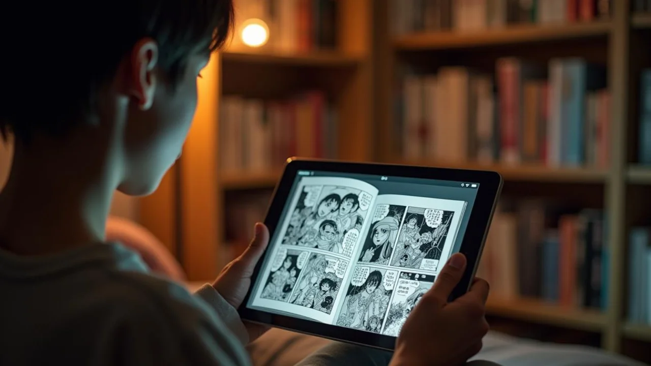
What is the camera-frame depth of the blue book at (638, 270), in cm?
195.1
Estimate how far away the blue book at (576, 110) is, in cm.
203.1
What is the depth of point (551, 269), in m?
2.13
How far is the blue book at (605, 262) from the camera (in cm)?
200.8
